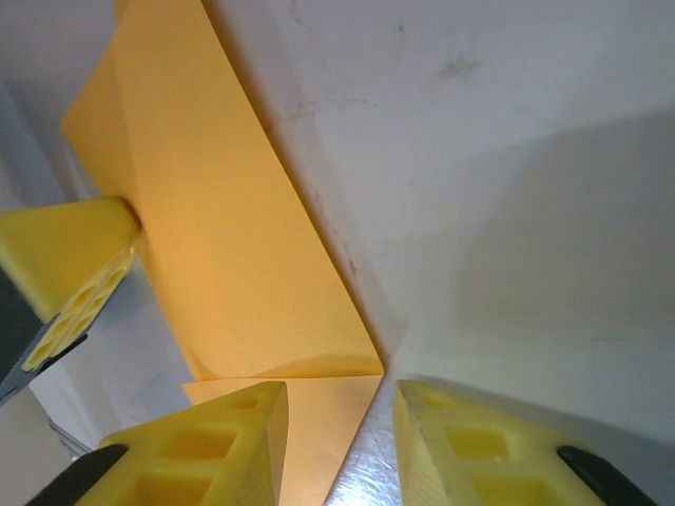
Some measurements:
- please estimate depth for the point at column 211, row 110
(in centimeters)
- Roughly 9.5 centimeters
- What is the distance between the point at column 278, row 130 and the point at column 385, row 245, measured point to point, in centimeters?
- Roughly 3.3 centimeters
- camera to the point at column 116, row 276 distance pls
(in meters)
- Roughly 0.153 meters
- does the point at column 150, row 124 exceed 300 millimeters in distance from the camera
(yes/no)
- No
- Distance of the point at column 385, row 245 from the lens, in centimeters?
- Roughly 8.3 centimeters
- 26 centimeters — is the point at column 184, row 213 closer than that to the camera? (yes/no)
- Yes
